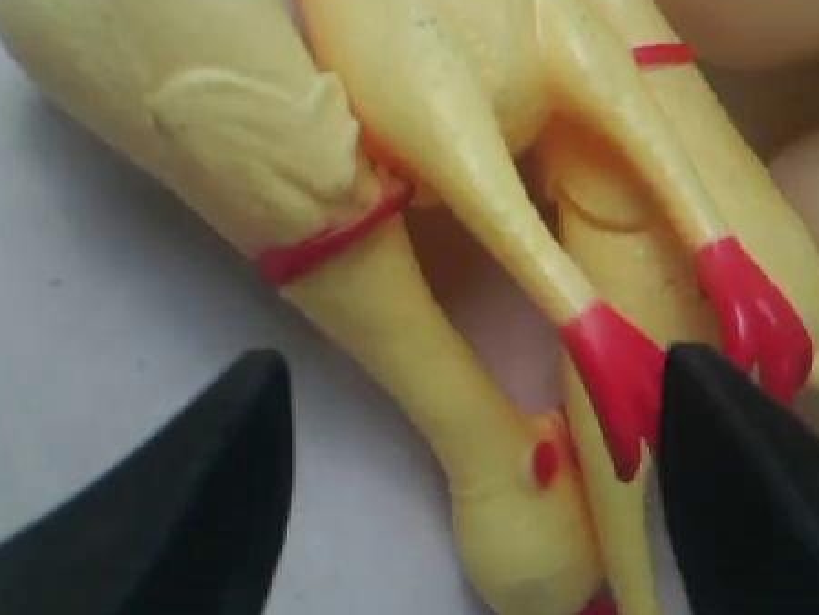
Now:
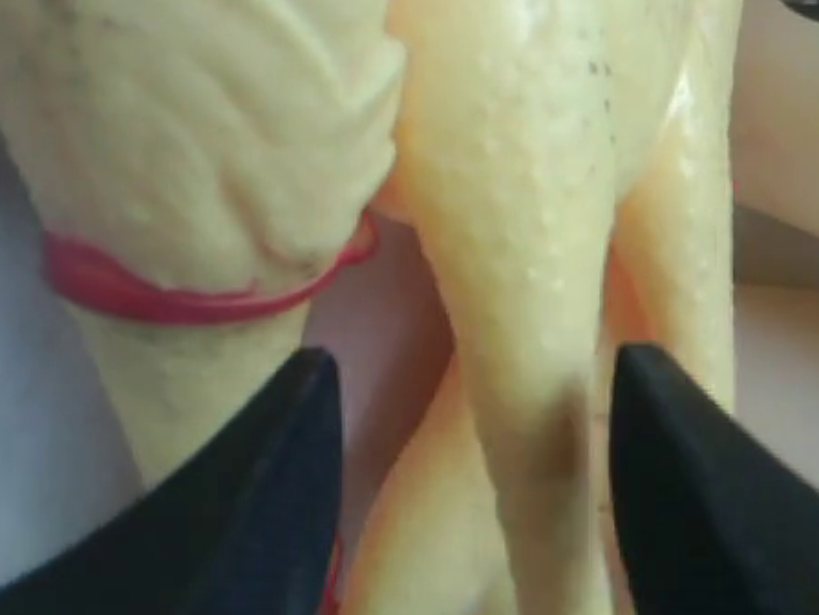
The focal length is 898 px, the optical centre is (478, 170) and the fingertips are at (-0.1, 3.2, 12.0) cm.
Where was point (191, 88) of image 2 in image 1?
[231, 135]
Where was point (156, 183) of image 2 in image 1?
[253, 190]
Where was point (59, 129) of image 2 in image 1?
[209, 192]
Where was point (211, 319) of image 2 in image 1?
[327, 253]
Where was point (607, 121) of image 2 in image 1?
[444, 43]
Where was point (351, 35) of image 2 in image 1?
[292, 77]
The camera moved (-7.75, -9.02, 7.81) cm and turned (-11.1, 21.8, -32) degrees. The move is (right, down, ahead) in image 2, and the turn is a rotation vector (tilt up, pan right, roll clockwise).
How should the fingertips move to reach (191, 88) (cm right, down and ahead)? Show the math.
Same point in image 1: (231, 135)
Lens distortion: small
Without the rotation = (231, 135) rotated by (11.1, -21.8, 32) degrees = (-74, -329)
Parallax in y = -329 - 88 = -417 px
Pixels from centre = -329 - 170 = -499 px
Depth = (focal length * move down - pixels from centre * move ahead) / parallax = (898 * (-9.02) - (-499) * 7.81) / (-417) = (-8099.96 - (-3897.19)) / (-417) = -4202.77 / (-417) = 10.1 cm
Right of the camera = (x - centre x) * depth / focal length = (191 - 478) * 10.1 / 898 = -3.2 cm
Down from the camera = (y - centre y) * depth / focal length = (88 - 170) * 10.1 / 898 = -0.9 cm
From the fingertips = (right, down, depth) - fingertips = (-3.2, -0.9, 10.1) - (-0.1, 3.2, 12.0) = (-3.1, -4.1, -1.9) cm
Between the fingers? no
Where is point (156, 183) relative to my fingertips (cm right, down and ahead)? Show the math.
Same point in image 1: (253, 190)
Lens distortion: small
Without the rotation = (253, 190) rotated by (11.1, -21.8, 32) degrees = (-80, -251)
Parallax in y = -251 - 183 = -434 px
Pixels from centre = -251 - 170 = -421 px
Depth = (focal length * move down - pixels from centre * move ahead) / parallax = (898 * (-9.02) - (-421) * 7.81) / (-434) = (-8099.96 - (-3288.01)) / (-434) = -4811.95 / (-434) = 11.1 cm
Right of the camera = (x - centre x) * depth / focal length = (156 - 478) * 11.1 / 898 = -4.0 cm
Down from the camera = (y - centre y) * depth / focal length = (183 - 170) * 11.1 / 898 = 0.2 cm
From the fingertips = (right, down, depth) - fingertips = (-4.0, 0.2, 11.1) - (-0.1, 3.2, 12.0) = (-3.9, -3.0, -0.9) cm
Between the fingers? no
